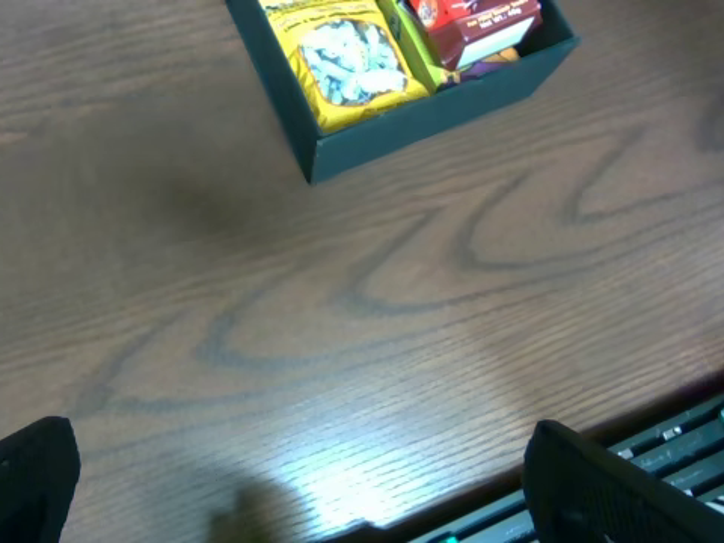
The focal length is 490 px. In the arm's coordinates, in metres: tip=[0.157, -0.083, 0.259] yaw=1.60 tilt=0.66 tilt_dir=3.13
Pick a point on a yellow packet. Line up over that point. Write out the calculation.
Yellow packet: pixel (341, 50)
Spot straight below the gripper: (281, 392)
Offset right in the picture ≈ 0.040 m
Offset up in the picture ≈ 0.255 m
Picture right, in the arm's axes = (cos(yaw), sin(yaw)) = (cos(1.60), sin(1.60)) = (-0.029, 1.000)
Picture up, in the arm's axes = (-sin(yaw), cos(yaw)) = (-1.000, -0.029)
Move = offset right × picture right + offset up × picture up = 0.040 × (-0.029, 1.000) + 0.255 × (-1.000, -0.029) = (-0.256, 0.033) m
Target = tip + move = (0.157, -0.083) + (-0.256, 0.033) = (-0.099, -0.050) m
Distance to move = √((-0.256)² + 0.033²) = 0.258 m
Lined up before the move (within 0.02 m)? 0.258 ≥ 0.02, so no
